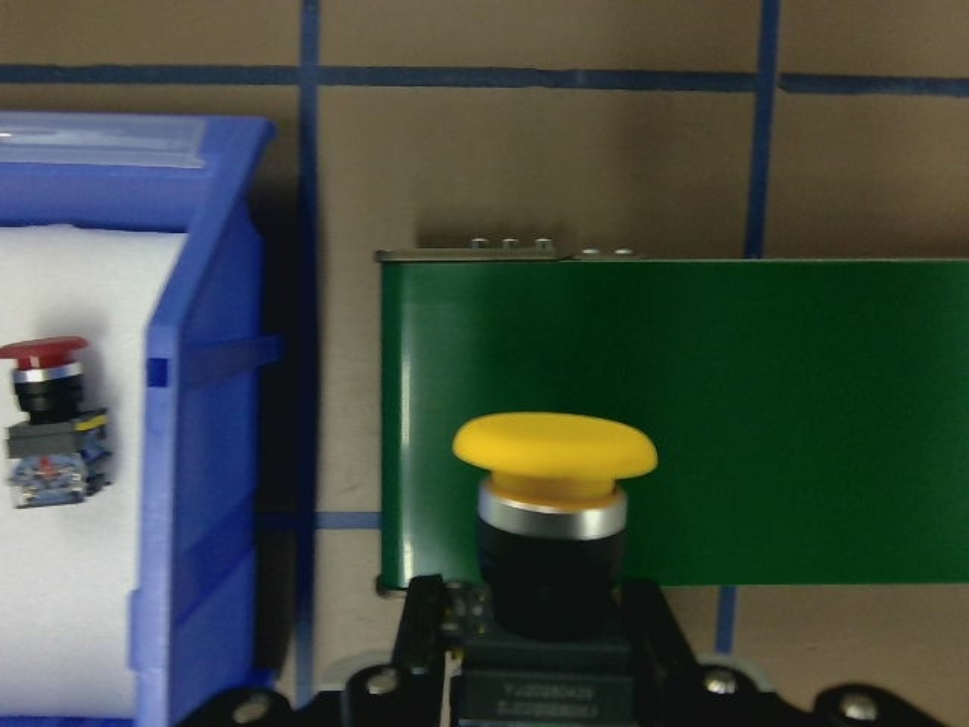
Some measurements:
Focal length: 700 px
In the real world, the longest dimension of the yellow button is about 4cm.
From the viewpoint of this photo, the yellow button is 14cm away.
